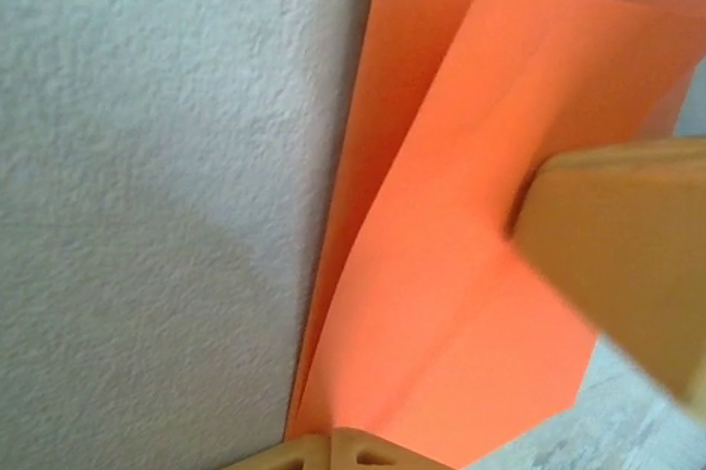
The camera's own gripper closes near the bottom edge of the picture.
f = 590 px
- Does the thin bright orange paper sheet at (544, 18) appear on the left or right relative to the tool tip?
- Right, no doubt.
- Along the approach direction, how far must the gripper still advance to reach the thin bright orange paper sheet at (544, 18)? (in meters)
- 0.02 m in the pointing direction.
